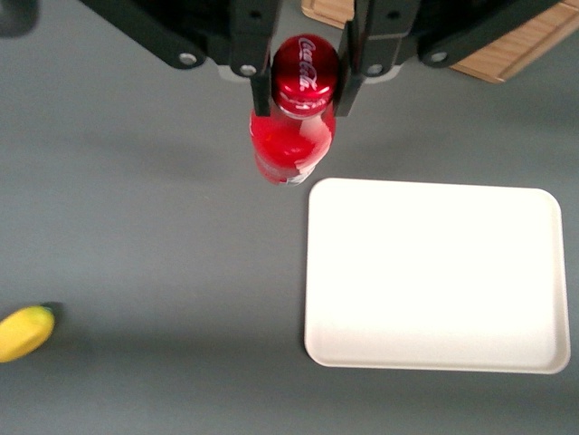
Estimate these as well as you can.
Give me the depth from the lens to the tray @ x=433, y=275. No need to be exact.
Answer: About 51 cm.
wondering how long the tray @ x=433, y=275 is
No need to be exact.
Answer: About 38 cm.
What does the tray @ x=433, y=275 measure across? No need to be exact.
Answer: About 27 cm.
